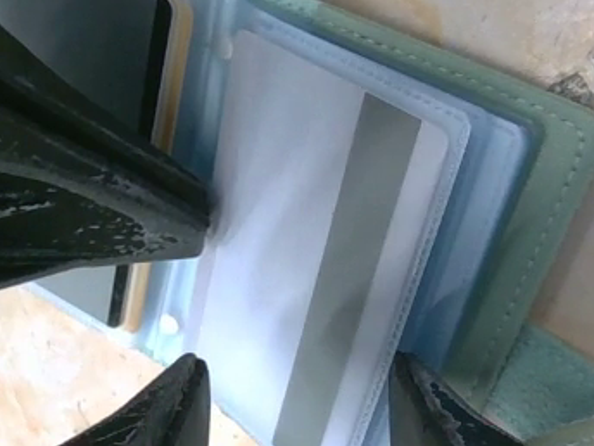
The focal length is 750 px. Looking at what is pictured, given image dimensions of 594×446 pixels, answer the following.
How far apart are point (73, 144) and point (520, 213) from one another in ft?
0.268

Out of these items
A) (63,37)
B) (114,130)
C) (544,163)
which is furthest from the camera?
(63,37)

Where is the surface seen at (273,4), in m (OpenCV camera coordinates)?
(-0.005, -0.044, 0.152)

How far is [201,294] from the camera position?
6.84 inches

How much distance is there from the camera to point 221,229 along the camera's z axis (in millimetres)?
165

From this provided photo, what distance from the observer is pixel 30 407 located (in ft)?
0.814

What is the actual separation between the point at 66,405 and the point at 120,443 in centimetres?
15.3

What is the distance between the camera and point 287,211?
0.500 feet

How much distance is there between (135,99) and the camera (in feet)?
0.548

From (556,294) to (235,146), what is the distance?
0.070m

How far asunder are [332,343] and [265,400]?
2.7cm

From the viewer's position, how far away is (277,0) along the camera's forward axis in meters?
0.152

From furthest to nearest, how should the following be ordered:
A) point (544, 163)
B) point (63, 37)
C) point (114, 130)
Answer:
point (63, 37) → point (114, 130) → point (544, 163)

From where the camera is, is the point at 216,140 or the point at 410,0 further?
the point at 216,140

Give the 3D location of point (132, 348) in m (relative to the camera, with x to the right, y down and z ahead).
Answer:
(-0.046, 0.035, 0.208)

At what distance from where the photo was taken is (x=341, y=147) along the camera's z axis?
0.464ft

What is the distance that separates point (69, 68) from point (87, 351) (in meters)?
0.088

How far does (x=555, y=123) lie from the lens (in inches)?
5.01

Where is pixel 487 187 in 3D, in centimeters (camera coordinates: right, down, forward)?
(3.3, -0.6, 12.9)

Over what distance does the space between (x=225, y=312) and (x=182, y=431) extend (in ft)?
0.205

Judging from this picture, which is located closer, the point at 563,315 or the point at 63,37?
the point at 563,315

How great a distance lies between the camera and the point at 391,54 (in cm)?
14.0

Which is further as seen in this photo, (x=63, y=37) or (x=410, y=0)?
(x=63, y=37)
